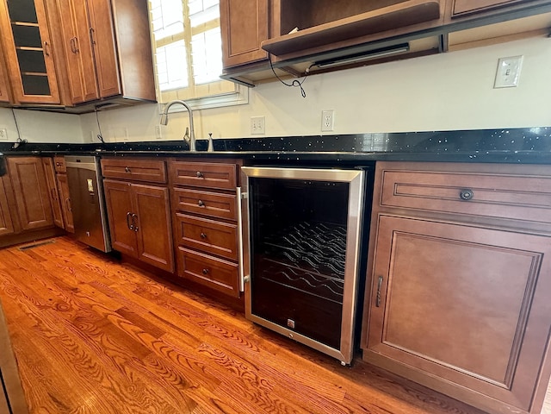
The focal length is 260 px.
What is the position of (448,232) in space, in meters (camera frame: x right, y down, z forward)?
(0.56, 0.08, 0.83)

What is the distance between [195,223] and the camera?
1.50 meters

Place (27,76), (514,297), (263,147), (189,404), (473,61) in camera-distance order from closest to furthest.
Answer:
(514,297), (189,404), (473,61), (263,147), (27,76)

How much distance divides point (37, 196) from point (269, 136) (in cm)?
253

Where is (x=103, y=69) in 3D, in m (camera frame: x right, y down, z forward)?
(-1.45, -1.16, 2.16)

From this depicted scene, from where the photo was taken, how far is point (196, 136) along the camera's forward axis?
6.95ft

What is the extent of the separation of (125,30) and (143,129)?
79cm

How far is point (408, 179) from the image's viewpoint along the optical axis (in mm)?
873

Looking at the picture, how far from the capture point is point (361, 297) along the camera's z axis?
108cm

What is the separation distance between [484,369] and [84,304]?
1.96 meters

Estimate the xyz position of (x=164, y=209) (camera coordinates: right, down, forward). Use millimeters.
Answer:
(-701, 14, 1628)

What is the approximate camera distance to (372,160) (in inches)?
36.6

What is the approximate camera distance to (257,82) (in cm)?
169

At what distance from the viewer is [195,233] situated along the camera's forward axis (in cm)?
151

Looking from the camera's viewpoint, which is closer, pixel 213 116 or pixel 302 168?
pixel 302 168

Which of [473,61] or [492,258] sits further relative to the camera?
[473,61]

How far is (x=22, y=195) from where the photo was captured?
8.21 feet

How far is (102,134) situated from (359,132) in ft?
9.47

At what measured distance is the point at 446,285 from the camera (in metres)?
0.87

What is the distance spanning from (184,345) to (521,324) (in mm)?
1301

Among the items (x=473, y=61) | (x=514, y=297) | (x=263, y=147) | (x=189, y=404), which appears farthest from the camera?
(x=263, y=147)

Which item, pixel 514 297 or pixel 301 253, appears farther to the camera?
pixel 301 253

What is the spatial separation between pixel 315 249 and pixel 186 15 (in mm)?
1991
